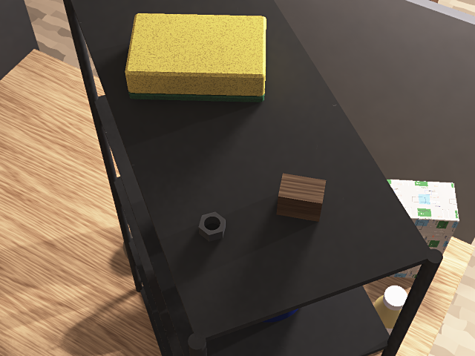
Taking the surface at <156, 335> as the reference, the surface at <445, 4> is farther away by 143 centimeters.
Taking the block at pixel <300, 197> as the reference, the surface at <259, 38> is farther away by 8 centimeters.
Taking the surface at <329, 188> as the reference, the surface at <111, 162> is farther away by 33 centimeters.
